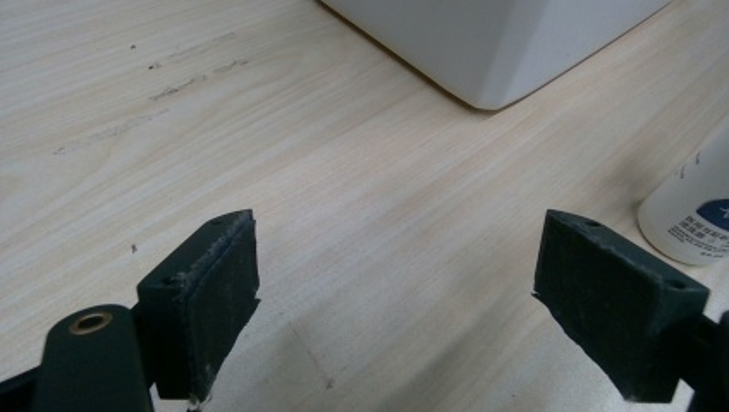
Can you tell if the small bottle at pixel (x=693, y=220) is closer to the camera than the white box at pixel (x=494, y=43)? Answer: Yes
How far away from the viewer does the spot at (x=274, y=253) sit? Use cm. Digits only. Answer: 13.6
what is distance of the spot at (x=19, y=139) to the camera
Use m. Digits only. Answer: 0.164
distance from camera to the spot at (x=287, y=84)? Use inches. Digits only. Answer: 7.4
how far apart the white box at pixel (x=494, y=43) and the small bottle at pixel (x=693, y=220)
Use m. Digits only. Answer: 0.093
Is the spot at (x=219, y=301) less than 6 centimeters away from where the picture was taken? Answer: No
